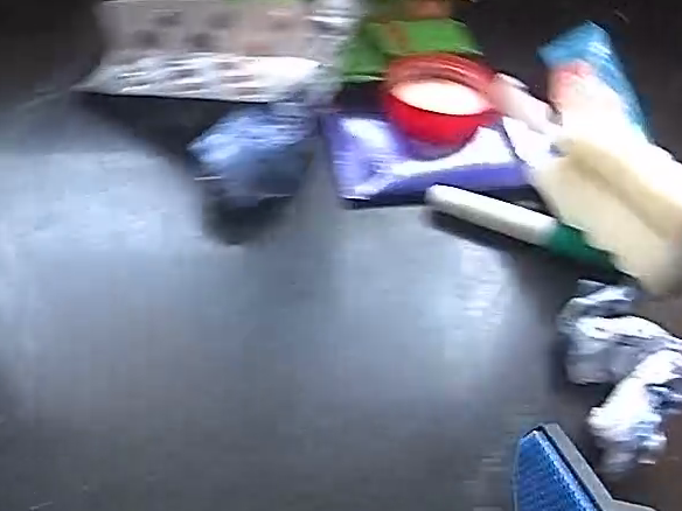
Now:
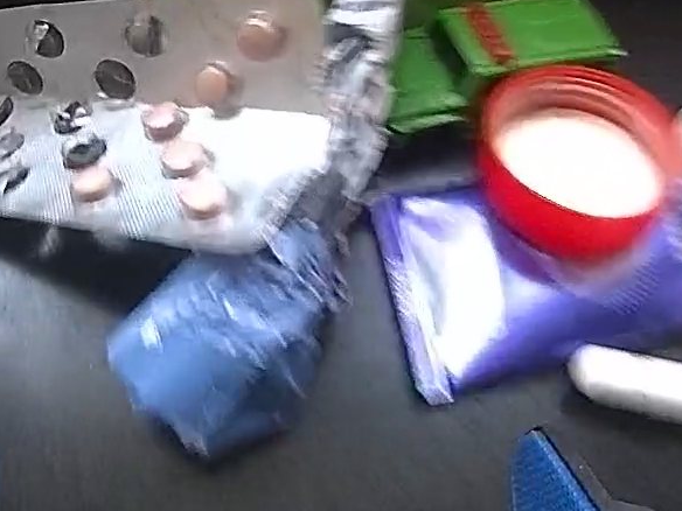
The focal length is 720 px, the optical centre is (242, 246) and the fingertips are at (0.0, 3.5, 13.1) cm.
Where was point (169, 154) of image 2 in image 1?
[229, 73]
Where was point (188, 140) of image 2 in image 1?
[241, 68]
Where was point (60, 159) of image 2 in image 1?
[167, 77]
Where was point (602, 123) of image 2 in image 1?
[460, 85]
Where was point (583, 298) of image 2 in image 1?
[441, 167]
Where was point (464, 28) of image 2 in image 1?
[385, 33]
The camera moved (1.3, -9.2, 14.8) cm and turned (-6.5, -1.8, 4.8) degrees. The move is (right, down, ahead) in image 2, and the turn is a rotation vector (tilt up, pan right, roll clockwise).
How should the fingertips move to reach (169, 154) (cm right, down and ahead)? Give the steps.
Same point in image 1: (229, 73)
Lens distortion: small
Without the rotation = (229, 73) rotated by (6.5, 1.8, -4.8) degrees = (233, -15)
Disparity in y = -15 - 154 = -169 px
Pixels from centre = -15 - 246 = -261 px
Depth = (focal length * move down - pixels from centre * move ahead) / disparity = (720 * (-9.2) - (-261) * 14.8) / (-169) = (-6624 - (-3862.8)) / (-169) = -2761.2 / (-169) = 16.3 cm
Right of the camera = (x - centre x) * depth / focal length = (169 - 242) * 16.3 / 720 = -1.7 cm
Down from the camera = (y - centre y) * depth / focal length = (154 - 246) * 16.3 / 720 = -2.1 cm
From the fingertips = (right, down, depth) - fingertips = (-1.7, -2.1, 16.3) - (0.0, 3.5, 13.1) = (-1.7, -5.6, 3.2) cm
Between the fingers? no
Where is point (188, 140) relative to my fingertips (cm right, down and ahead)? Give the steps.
Same point in image 1: (241, 68)
Lens distortion: small
Without the rotation = (241, 68) rotated by (6.5, 1.8, -4.8) degrees = (245, -22)
Disparity in y = -22 - 140 = -162 px
Pixels from centre = -22 - 246 = -268 px
Depth = (focal length * move down - pixels from centre * move ahead) / disparity = (720 * (-9.2) - (-268) * 14.8) / (-162) = (-6624 - (-3966.4)) / (-162) = -2657.6 / (-162) = 16.4 cm
Right of the camera = (x - centre x) * depth / focal length = (188 - 242) * 16.4 / 720 = -1.2 cm
Down from the camera = (y - centre y) * depth / focal length = (140 - 246) * 16.4 / 720 = -2.4 cm
From the fingertips = (right, down, depth) - fingertips = (-1.2, -2.4, 16.4) - (0.0, 3.5, 13.1) = (-1.2, -5.9, 3.3) cm
Between the fingers? no
